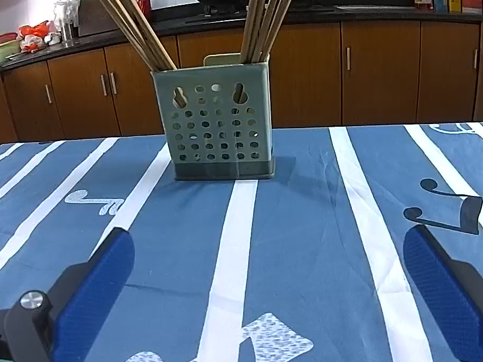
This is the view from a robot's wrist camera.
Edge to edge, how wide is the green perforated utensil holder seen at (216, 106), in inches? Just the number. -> 5.0
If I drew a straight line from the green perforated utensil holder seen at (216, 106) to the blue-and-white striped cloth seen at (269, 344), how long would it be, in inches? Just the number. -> 9.8
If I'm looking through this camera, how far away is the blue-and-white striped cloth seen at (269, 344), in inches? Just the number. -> 7.5
